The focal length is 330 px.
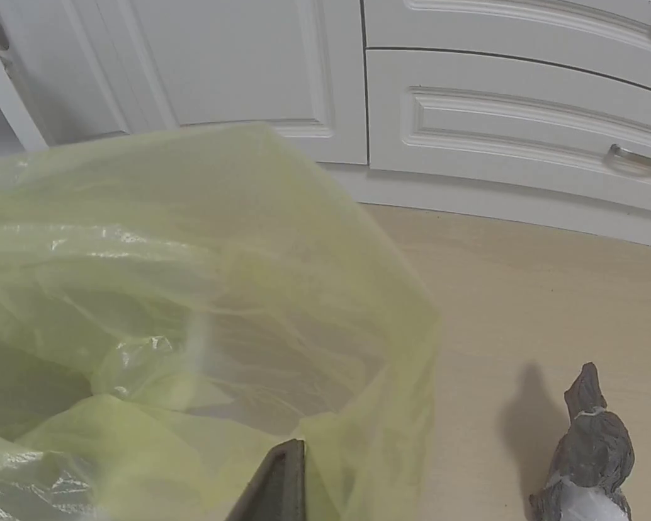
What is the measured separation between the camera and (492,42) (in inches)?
12.59

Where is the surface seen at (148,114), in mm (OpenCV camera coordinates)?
(-314, -267, 513)

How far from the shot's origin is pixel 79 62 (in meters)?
0.442

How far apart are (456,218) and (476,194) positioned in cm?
5.4

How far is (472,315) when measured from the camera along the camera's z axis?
40.7cm

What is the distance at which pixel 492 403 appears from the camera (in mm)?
329

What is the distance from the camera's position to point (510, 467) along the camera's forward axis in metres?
0.279

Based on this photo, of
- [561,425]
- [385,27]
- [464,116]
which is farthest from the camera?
[464,116]

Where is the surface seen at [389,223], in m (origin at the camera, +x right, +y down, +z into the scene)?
(0.106, -0.060, 0.537)

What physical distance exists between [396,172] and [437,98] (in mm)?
137

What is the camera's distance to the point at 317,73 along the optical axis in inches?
16.11

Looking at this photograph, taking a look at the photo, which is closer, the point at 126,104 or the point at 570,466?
the point at 570,466

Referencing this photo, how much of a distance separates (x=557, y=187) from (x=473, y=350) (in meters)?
0.280

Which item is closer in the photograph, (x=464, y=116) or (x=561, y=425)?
(x=561, y=425)

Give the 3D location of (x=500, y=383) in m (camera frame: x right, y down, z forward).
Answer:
(0.206, 0.140, 0.343)

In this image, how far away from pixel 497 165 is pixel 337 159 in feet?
0.791

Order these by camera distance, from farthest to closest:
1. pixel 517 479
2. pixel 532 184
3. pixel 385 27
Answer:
pixel 532 184, pixel 385 27, pixel 517 479

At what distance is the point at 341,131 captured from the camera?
470 millimetres

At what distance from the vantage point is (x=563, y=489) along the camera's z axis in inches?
8.43

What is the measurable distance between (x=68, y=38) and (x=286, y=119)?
1.415ft

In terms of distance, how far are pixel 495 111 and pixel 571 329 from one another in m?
0.303

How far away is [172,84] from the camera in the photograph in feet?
1.515
